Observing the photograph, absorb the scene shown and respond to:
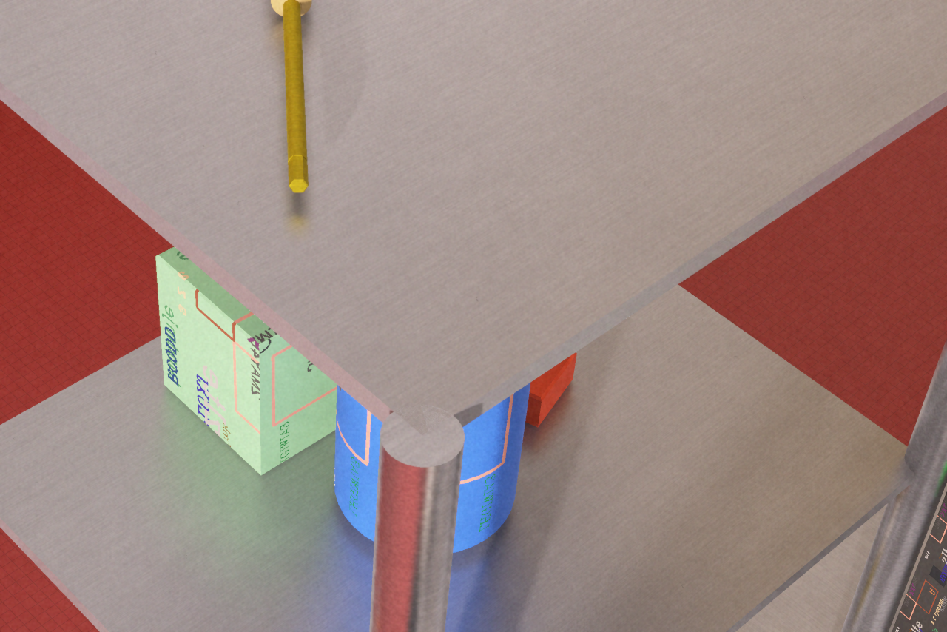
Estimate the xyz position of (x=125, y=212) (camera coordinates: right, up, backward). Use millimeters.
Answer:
(-486, 145, -2509)

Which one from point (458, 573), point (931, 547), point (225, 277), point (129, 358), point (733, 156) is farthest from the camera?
point (931, 547)

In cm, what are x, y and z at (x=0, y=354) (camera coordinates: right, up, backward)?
(-60.4, -4.9, -229.7)

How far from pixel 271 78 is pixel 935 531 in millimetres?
461

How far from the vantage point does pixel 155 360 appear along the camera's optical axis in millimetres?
752

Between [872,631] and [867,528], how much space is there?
0.741 ft

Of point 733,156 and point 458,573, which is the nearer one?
point 733,156

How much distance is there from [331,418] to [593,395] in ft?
0.369

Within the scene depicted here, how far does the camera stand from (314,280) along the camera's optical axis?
45.5 centimetres

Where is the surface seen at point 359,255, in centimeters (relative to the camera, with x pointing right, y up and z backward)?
(-2.9, 1.5, -46.2)

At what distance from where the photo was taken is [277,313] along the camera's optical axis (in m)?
0.445

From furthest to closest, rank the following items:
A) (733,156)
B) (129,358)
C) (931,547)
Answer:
(931,547)
(129,358)
(733,156)

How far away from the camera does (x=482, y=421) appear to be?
0.635 meters

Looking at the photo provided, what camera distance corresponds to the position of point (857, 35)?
1.806ft

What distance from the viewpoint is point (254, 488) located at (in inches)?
27.80

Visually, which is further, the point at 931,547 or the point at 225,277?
the point at 931,547

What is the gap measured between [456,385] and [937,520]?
0.470 m

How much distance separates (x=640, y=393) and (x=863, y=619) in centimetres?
15.4

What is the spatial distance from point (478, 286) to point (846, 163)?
0.122 meters

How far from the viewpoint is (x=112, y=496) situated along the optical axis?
698 millimetres

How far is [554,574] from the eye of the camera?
0.686m

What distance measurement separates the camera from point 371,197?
0.479 meters

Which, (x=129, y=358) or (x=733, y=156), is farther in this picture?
(x=129, y=358)
